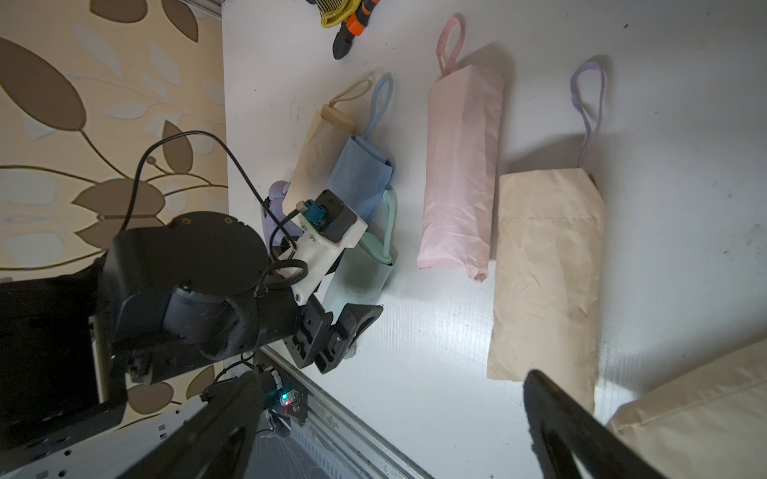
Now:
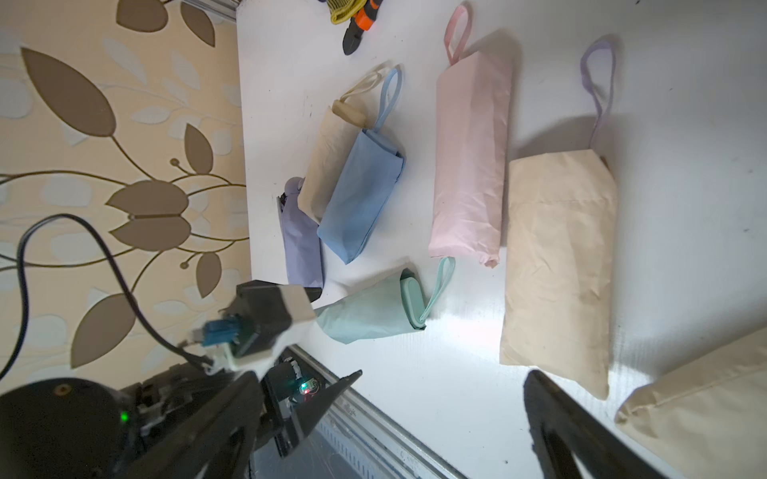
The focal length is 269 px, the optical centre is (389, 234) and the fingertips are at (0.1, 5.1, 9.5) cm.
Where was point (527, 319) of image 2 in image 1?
[515, 335]
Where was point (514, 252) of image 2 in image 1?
[504, 266]
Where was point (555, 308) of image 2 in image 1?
[544, 325]
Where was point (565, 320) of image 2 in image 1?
[553, 337]
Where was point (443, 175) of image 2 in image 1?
[433, 186]
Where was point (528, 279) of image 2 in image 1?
[517, 294]
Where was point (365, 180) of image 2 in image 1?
[354, 187]
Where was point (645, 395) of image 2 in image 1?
[631, 413]
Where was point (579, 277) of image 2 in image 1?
[568, 294]
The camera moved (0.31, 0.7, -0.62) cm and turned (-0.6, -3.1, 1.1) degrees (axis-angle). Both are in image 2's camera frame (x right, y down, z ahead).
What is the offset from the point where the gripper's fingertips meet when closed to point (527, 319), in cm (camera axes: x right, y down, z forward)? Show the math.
Match in image 1: (515, 335)
Lens distortion: small, but non-square pixels can throw off triangulation
Estimated depth ≈ 21.2 cm
Right of the camera ≈ 10.9 cm
Down from the camera ≈ 6.2 cm
Offset = (right, down, depth) - fingertips = (10.9, 6.2, 21.2) - (0.1, 5.1, 9.5) = (10.8, 1.1, 11.7) cm
Between the fingers? no
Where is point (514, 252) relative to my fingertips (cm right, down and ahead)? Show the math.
Match in image 1: (504, 266)
Lens distortion: small, but non-square pixels can throw off triangulation
Estimated depth ≈ 21.8 cm
Right of the camera ≈ 10.1 cm
Down from the camera ≈ 1.3 cm
Offset = (right, down, depth) - fingertips = (10.1, 1.3, 21.8) - (0.1, 5.1, 9.5) = (10.0, -3.8, 12.3) cm
Between the fingers? no
